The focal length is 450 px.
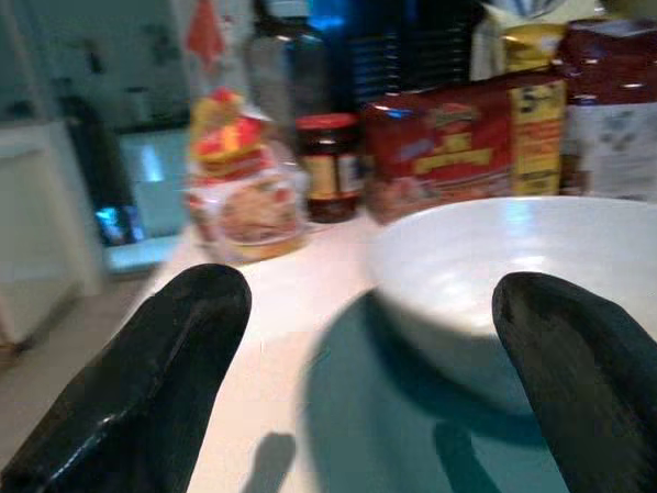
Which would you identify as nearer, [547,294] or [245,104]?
[547,294]

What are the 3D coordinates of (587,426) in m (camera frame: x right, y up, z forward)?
(0.042, -0.029, 0.071)

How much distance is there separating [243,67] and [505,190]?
0.29 metres

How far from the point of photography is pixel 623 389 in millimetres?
63

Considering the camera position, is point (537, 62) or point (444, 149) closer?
point (444, 149)

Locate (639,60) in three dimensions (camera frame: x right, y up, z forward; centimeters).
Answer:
(26.9, 16.0, 37.8)

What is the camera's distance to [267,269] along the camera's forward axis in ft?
1.22

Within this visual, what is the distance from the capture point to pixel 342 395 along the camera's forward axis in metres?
0.19

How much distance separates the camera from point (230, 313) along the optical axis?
90 mm

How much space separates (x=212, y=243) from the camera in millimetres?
372

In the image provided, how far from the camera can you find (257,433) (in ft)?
0.63

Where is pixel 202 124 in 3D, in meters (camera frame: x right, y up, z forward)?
(-0.105, 0.102, 0.374)

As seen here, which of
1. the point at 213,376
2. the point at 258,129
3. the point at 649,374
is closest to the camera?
the point at 649,374

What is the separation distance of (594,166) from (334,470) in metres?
0.38

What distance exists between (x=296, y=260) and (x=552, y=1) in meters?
0.49

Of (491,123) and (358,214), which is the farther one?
(358,214)

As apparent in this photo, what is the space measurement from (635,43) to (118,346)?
47.3 cm

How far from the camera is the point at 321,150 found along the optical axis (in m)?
0.44

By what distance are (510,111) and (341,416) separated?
32.1 cm

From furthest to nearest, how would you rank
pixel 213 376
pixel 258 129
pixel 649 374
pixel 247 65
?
pixel 247 65 → pixel 258 129 → pixel 213 376 → pixel 649 374

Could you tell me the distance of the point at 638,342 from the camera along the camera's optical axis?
0.07m

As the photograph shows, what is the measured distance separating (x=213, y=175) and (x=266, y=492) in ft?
0.84

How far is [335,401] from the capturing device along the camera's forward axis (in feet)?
0.62
